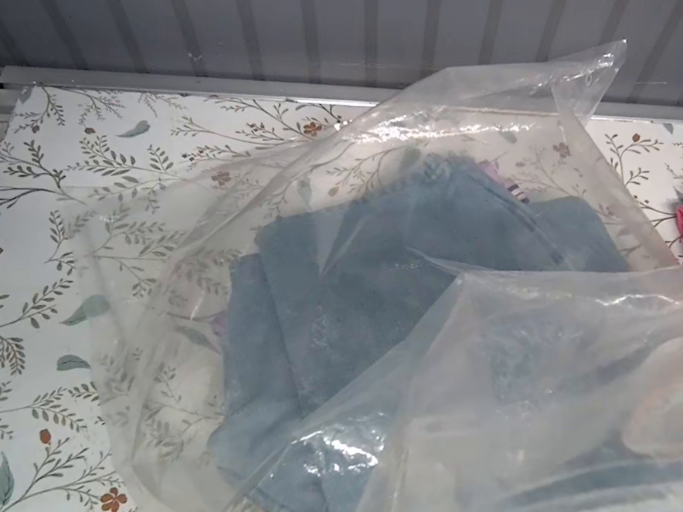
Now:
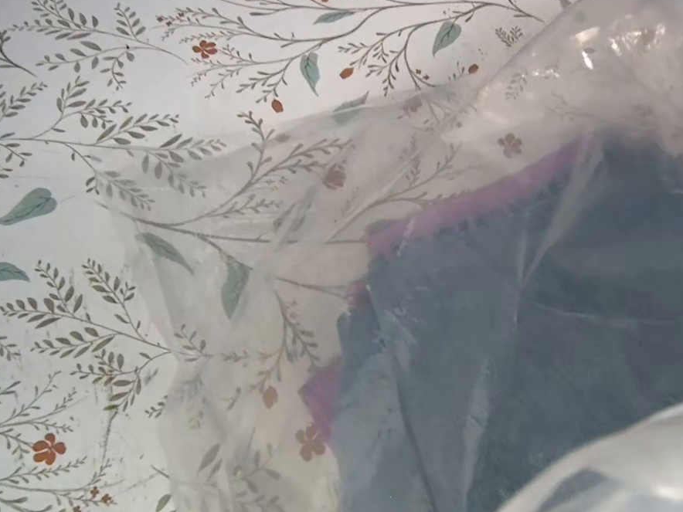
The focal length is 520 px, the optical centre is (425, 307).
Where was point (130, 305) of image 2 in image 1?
[172, 383]
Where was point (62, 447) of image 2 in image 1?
[123, 498]
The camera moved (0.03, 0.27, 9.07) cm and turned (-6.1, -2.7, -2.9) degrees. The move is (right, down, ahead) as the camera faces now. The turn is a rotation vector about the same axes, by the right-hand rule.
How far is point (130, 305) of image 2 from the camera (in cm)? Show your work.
Same point in image 1: (172, 383)
Lens distortion: small
With the camera's turn undone = (172, 383) rotated by (6.1, 2.7, 2.9) degrees = (202, 314)
Disparity in x = 202 - 130 = 72 px
Pixels from centre = 202 - 425 = -223 px
Depth = (focal length · move right - pixels from centre · move ahead) / disparity = (520 · 0.03 - (-223) · 9.07) / 72 = (15.6 - (-2022.61)) / 72 = 2038.21 / 72 = 28.3 cm
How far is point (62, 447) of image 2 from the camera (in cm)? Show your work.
Same point in image 1: (123, 498)
Lens distortion: small, but non-square pixels can throw off triangulation
Estimated depth ≈ 25.7 cm
